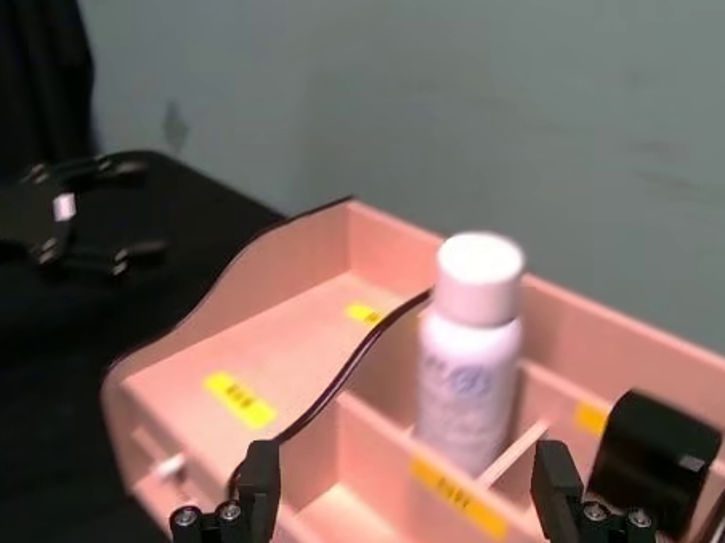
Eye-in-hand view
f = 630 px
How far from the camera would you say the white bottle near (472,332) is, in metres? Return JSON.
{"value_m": 0.251}

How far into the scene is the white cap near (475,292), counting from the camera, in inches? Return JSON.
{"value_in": 9.6}

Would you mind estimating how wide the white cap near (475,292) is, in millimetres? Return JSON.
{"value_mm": 32}

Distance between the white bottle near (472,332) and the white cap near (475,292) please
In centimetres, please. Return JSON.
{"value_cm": 1.8}

